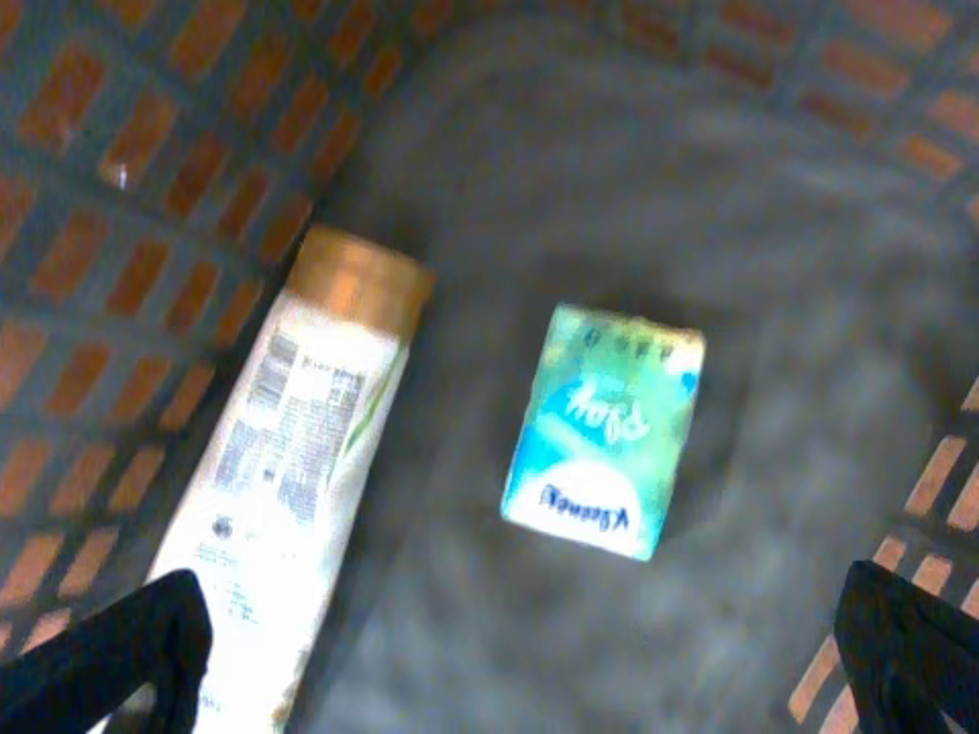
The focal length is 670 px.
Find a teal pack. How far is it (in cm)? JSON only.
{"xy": [602, 433], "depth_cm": 21.8}
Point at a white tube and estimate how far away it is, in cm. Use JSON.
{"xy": [292, 449], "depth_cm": 22.7}
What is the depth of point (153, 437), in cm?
24.6
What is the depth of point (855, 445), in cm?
22.4
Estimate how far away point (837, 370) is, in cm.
22.7
